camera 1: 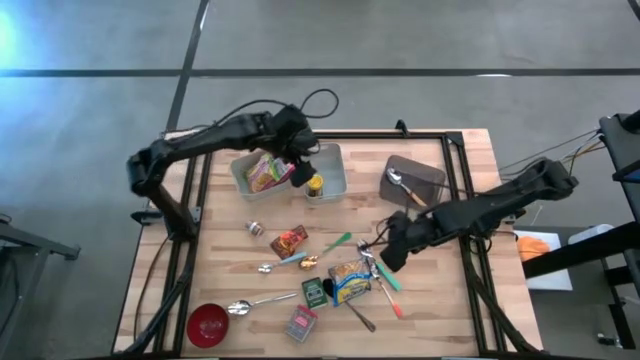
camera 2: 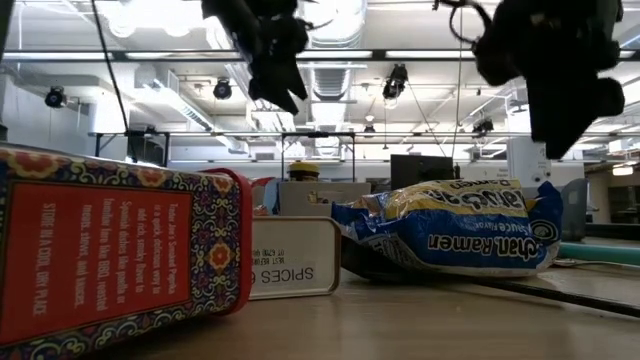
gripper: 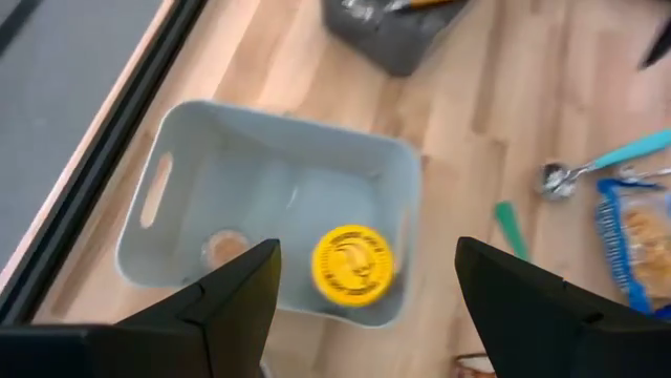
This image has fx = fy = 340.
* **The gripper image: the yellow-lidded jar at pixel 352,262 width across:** 49 mm
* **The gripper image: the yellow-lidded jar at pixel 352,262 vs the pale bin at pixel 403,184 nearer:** the yellow-lidded jar
